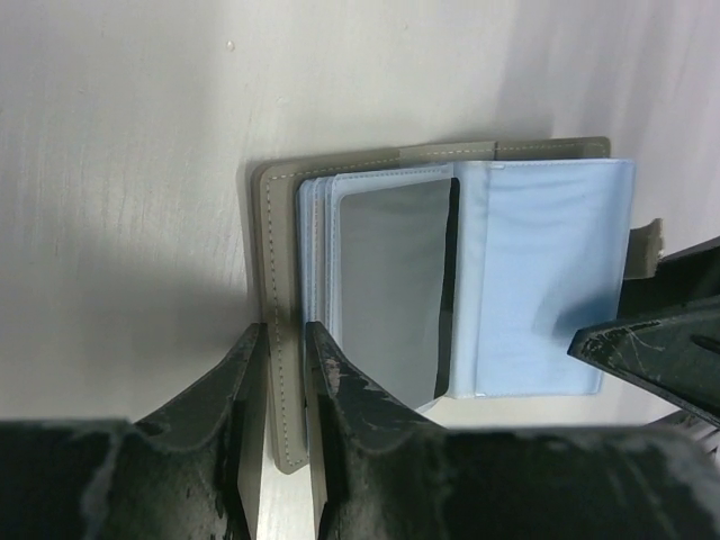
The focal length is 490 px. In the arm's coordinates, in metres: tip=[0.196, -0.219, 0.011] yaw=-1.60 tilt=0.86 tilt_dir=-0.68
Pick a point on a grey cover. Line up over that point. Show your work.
Grey cover: at (268, 249)
Where the gripper would land: (279, 329)
Error right in the image ≈ -0.004 m
Error up in the image ≈ 0.026 m
Image right, in the arm's axes = (cos(yaw), sin(yaw)) = (cos(-1.60), sin(-1.60)) = (-0.029, -1.000)
Image up, in the arm's axes = (-sin(yaw), cos(yaw)) = (1.000, -0.029)
Move = error right × image right + error up × image up = -0.004 × (-0.029, -1.000) + 0.026 × (1.000, -0.029) = (0.026, 0.003) m
Goal = tip + move = (0.196, -0.219) + (0.026, 0.003) = (0.222, -0.216) m
Length of the move = √(0.026² + 0.003²) = 0.026 m
Lined up before moving (within 0.02 m)? 0.026 ≥ 0.02, so no
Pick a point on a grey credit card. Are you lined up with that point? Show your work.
Grey credit card: at (393, 287)
Where the gripper would land: (279, 329)
Error right in the image ≈ 0.044 m
Error up in the image ≈ 0.008 m
Image right, in the arm's axes = (cos(yaw), sin(yaw)) = (cos(-1.60), sin(-1.60)) = (-0.029, -1.000)
Image up, in the arm's axes = (-sin(yaw), cos(yaw)) = (1.000, -0.029)
Move = error right × image right + error up × image up = 0.044 × (-0.029, -1.000) + 0.008 × (1.000, -0.029) = (0.007, -0.044) m
Goal = tip + move = (0.196, -0.219) + (0.007, -0.044) = (0.203, -0.263) m
Length of the move = √(0.007² + (-0.044)²) = 0.045 m
Lined up (within 0.02 m)? 0.045 ≥ 0.02, so no
